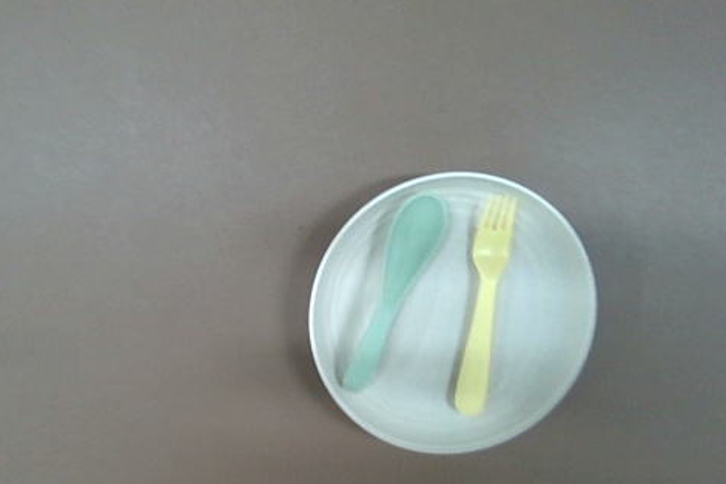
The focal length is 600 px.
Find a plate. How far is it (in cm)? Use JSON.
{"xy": [546, 299], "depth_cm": 43.3}
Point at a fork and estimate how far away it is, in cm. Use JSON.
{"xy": [494, 231], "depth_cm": 42.0}
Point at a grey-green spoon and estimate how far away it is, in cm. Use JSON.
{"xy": [420, 227], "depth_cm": 41.3}
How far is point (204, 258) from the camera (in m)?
0.432
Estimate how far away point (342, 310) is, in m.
0.438
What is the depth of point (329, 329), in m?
0.441
